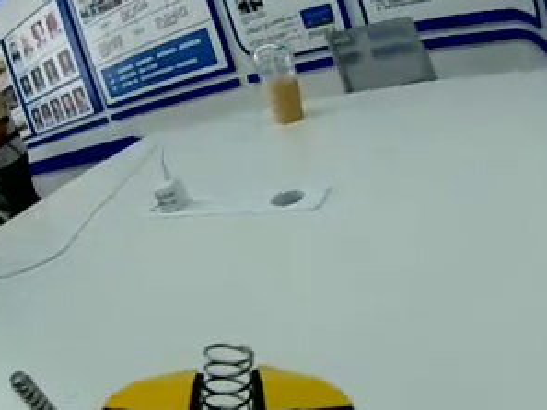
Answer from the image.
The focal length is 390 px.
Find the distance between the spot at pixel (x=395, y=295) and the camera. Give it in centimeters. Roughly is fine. 27 cm
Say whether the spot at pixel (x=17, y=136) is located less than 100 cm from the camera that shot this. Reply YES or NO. NO
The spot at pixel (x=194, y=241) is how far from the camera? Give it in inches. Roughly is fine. 17 in
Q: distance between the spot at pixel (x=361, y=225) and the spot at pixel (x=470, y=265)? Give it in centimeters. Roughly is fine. 12 cm
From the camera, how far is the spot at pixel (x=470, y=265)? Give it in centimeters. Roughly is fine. 27 cm
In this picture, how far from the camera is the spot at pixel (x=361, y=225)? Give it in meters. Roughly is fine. 0.37 m
